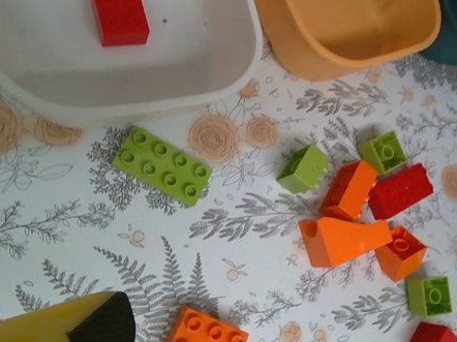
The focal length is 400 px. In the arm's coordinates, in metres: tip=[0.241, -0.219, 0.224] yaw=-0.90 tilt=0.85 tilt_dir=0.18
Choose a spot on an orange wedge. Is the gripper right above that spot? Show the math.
Orange wedge: at (345, 242)
Spot straight below the gripper: (150, 288)
Error right in the image ≈ 0.138 m
Error up in the image ≈ 0.031 m
Image right, in the arm's axes = (cos(yaw), sin(yaw)) = (cos(-0.90), sin(-0.90)) = (0.622, -0.783)
Image up, in the arm's axes = (-sin(yaw), cos(yaw)) = (0.783, 0.622)
Move = error right × image right + error up × image up = 0.138 × (0.622, -0.783) + 0.031 × (0.783, 0.622) = (0.110, -0.089) m
New position = tip + move = (0.241, -0.219) + (0.110, -0.089) = (0.351, -0.308) m
Distance to move = √(0.110² + (-0.089)²) = 0.141 m
Lined up (within 0.02 m)? 0.141 ≥ 0.02, so no
